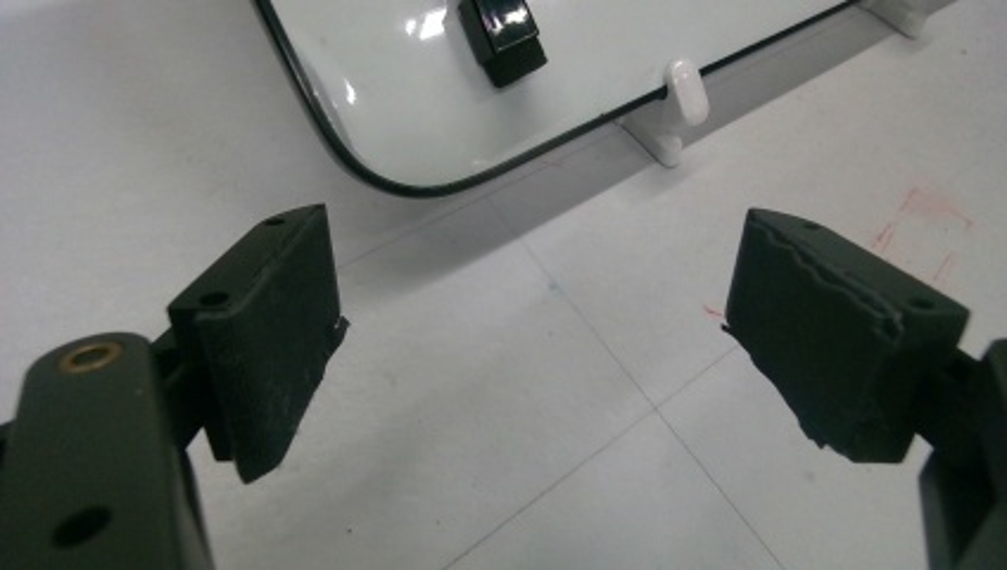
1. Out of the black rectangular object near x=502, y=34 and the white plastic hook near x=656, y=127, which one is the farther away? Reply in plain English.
Checking the black rectangular object near x=502, y=34 against the white plastic hook near x=656, y=127, the farther from the camera turns out to be the white plastic hook.
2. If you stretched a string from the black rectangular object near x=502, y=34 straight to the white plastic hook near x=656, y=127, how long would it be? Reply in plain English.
Measured in 3D, the distance from the black rectangular object near x=502, y=34 to the white plastic hook near x=656, y=127 is 3.1 inches.
